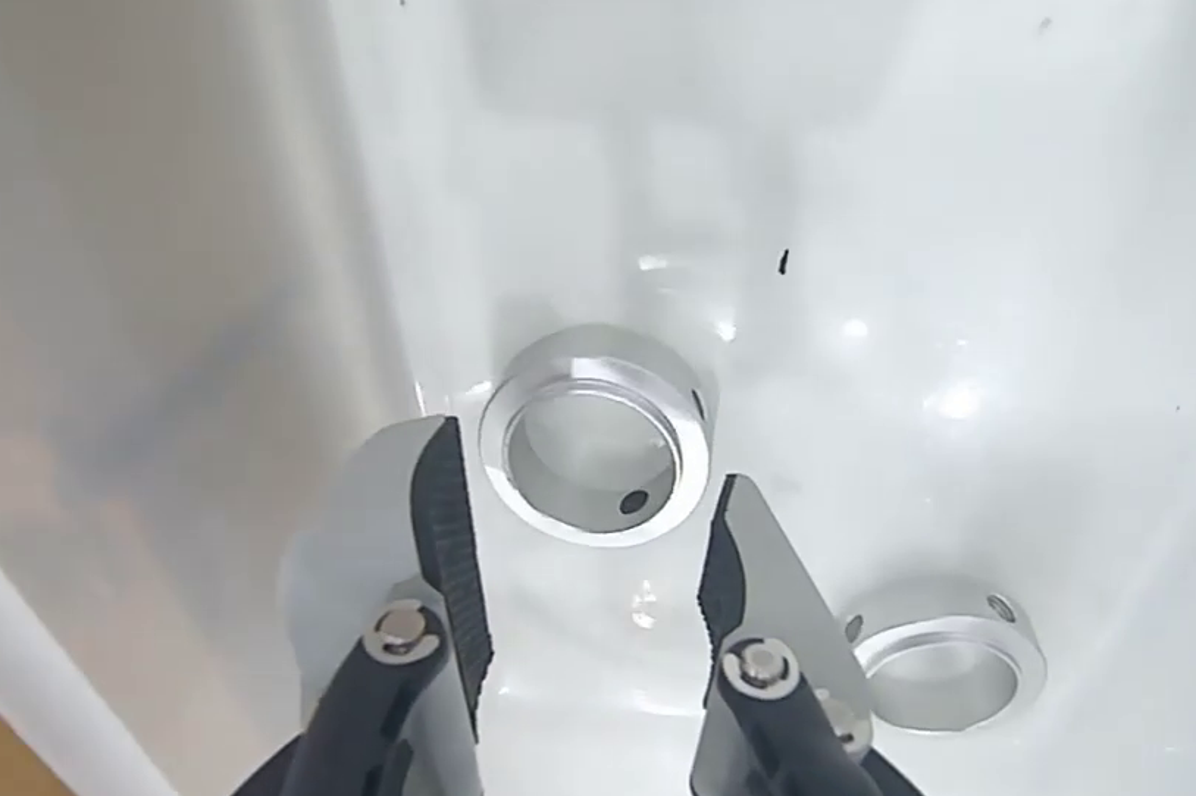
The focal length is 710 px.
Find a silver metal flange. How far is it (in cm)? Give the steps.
Location: (597, 423)
Edge pixels: (479, 427), (708, 441)
Span in the image = √((708 - 479)² + (441 - 427)²) = 229 px
True span ≈ 4.8 cm
Depth = focal length × true span / span in the image = 710 × 4.8 / 229 = 14.9 cm
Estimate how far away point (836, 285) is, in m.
0.132
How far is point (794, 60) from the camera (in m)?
0.111
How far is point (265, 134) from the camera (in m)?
0.124
